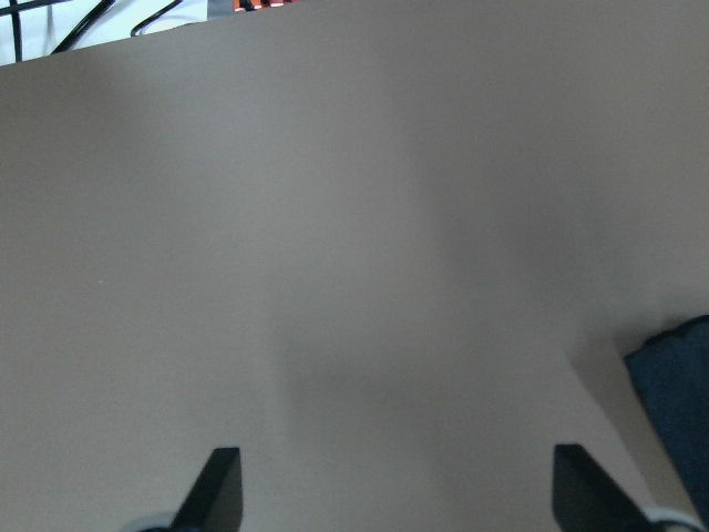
<question>Distance, the spot at pixel x=391, y=406 to the spot at pixel x=688, y=460? (Unit: centimeters) No need to be exact.</question>
<answer>13 centimeters.</answer>
<question>Distance, the spot at pixel x=633, y=75 to the spot at pixel x=554, y=92? (Unit: centimeters) No need to be exact.</question>
<answer>4 centimeters.</answer>
<question>Distance, the spot at pixel x=226, y=279 to the spot at pixel x=525, y=207? (Unit: centimeters) No need to be exact.</question>
<answer>15 centimeters.</answer>
<question>How far into the scene is the spot at pixel x=391, y=406, counting from the camera? (Unit: centimeters) No need to be exact.</question>
<answer>23 centimeters.</answer>
<question>How far from the camera would you say the spot at pixel x=554, y=92 is? (Unit: centimeters) No need to be exact.</question>
<answer>27 centimeters.</answer>
<question>For this image, determine the depth of the spot at pixel x=633, y=75. (Unit: centimeters) No need to be exact.</question>
<answer>28 centimeters.</answer>
